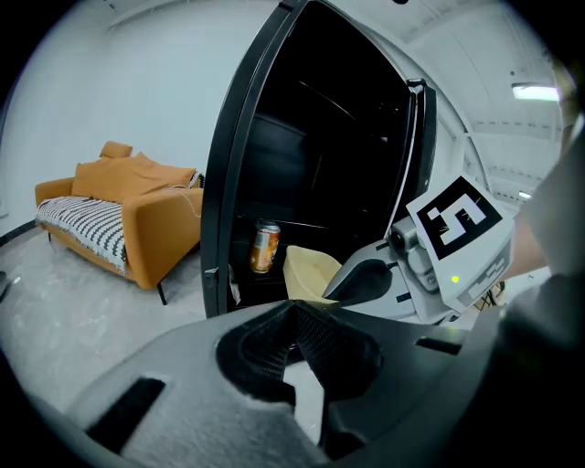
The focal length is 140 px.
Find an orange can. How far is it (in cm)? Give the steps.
Location: (265, 246)
Edges: (253, 245), (276, 250)
Size in the image = √((276 − 253)² + (250 − 245)²) = 24 px
True size ≈ 5.3 cm
Depth = focal length × true size / size in the image = 140 × 5.3 / 24 = 30.9 cm
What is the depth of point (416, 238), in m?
0.097
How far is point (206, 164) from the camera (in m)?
0.801
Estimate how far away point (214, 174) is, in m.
0.122
